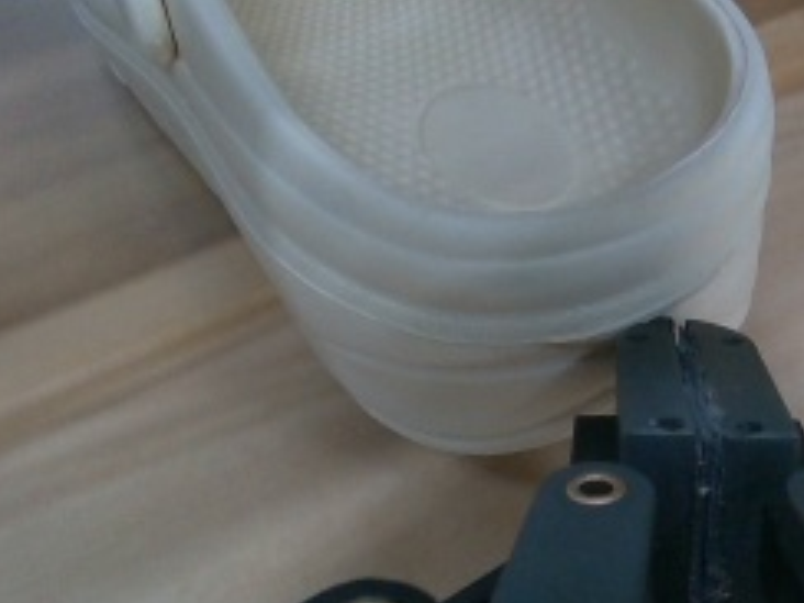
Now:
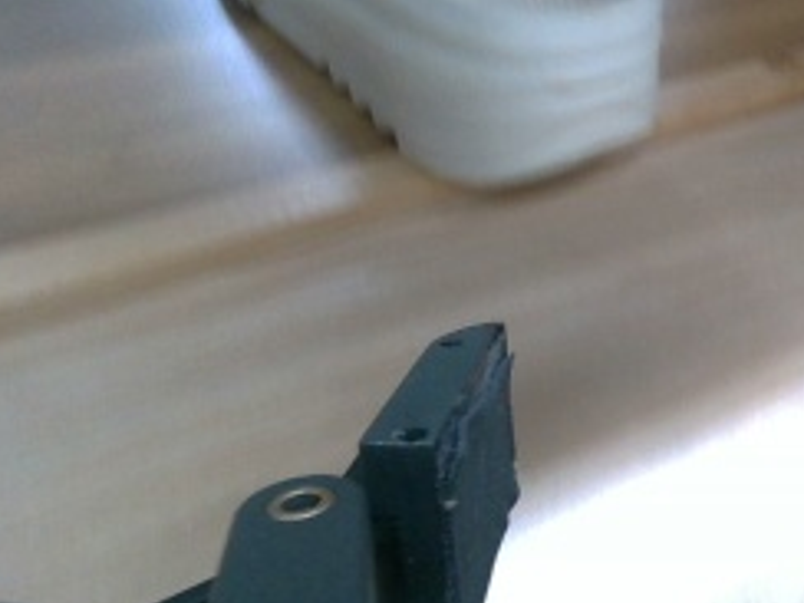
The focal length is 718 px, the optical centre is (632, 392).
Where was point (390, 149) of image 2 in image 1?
hidden
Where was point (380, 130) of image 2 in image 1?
hidden
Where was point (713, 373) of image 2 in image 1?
hidden
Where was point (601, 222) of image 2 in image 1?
hidden
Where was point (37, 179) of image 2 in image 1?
out of view
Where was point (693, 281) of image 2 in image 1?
hidden
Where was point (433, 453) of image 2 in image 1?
on the gripper
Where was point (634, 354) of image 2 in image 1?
hidden
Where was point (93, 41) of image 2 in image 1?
out of view
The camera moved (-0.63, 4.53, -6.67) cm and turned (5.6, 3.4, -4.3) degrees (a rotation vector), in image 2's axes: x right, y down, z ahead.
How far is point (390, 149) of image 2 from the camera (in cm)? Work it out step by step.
In image 1: hidden, so can't triangulate
Depth by eye ≈ 23.5 cm
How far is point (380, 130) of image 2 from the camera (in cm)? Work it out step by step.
In image 1: hidden, so can't triangulate
Depth by eye ≈ 23.4 cm
